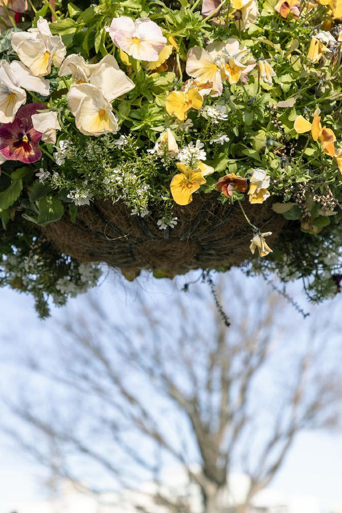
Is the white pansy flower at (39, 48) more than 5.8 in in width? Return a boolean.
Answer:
False
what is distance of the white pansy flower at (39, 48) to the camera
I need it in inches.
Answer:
37.9 in.
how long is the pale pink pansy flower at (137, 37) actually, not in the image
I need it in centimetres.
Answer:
6.3 cm.
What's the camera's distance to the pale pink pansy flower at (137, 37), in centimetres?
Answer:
96.8 cm.
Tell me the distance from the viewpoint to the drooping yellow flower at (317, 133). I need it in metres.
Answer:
1.003 m.
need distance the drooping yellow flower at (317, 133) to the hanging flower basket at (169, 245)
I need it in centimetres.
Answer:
27.6 cm.
